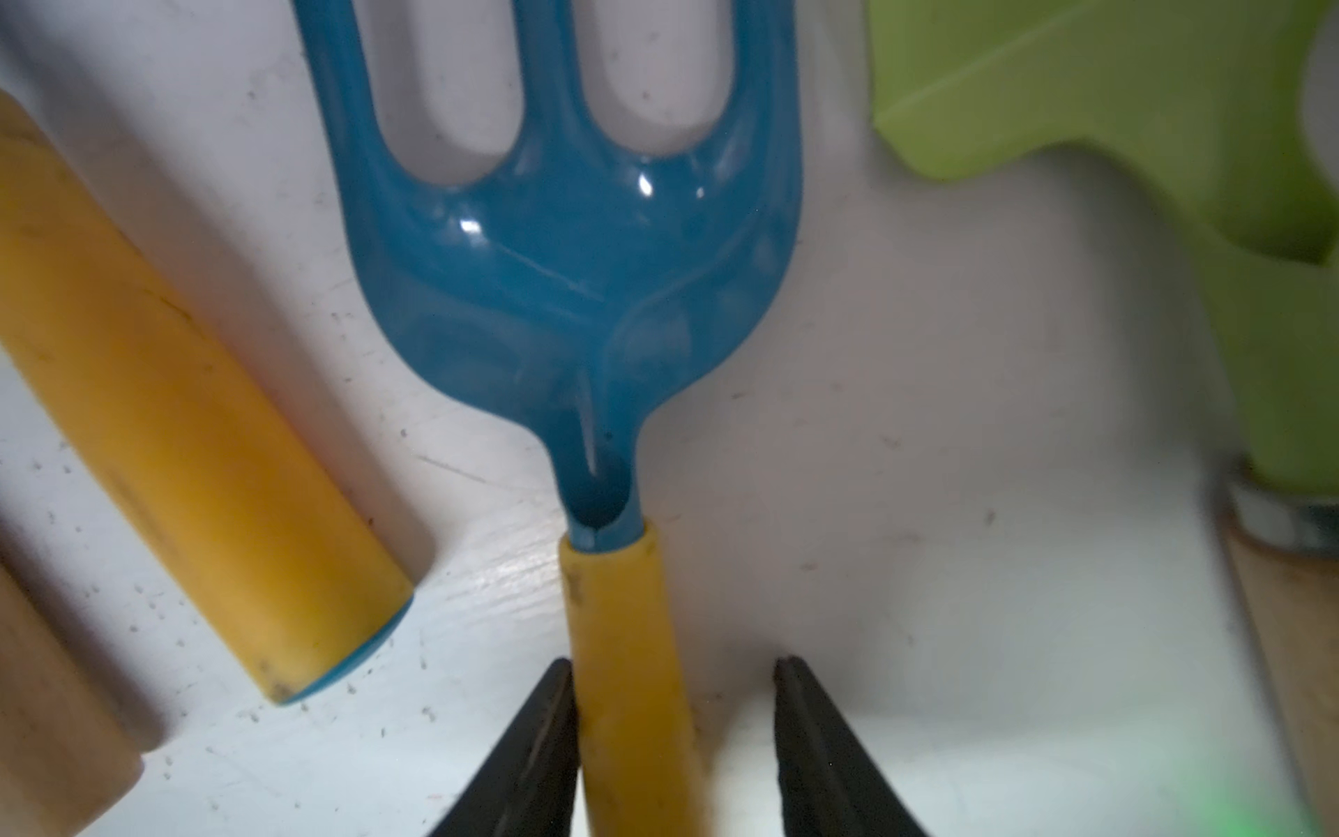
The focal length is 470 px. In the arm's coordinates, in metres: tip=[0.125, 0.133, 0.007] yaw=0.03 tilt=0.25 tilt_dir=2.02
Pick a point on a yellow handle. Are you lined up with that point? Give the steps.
Yellow handle: at (639, 748)
Where the gripper would land: (670, 683)
Gap right in the picture ≈ -0.003 m
Gap up in the picture ≈ 0.001 m
Picture right, in the arm's axes = (cos(yaw), sin(yaw)) = (cos(0.03), sin(0.03)) = (1.000, 0.030)
Picture up, in the arm's axes = (-sin(yaw), cos(yaw)) = (-0.030, 1.000)
Move = gap right × picture right + gap up × picture up = -0.003 × (1.000, 0.030) + 0.001 × (-0.030, 1.000) = (-0.003, 0.001) m
Goal = tip + move = (0.125, 0.133) + (-0.003, 0.001) = (0.122, 0.134) m
Distance to move = √((-0.003)² + 0.001²) = 0.003 m
Lined up (within 0.02 m)? 0.003 < 0.02, so yes
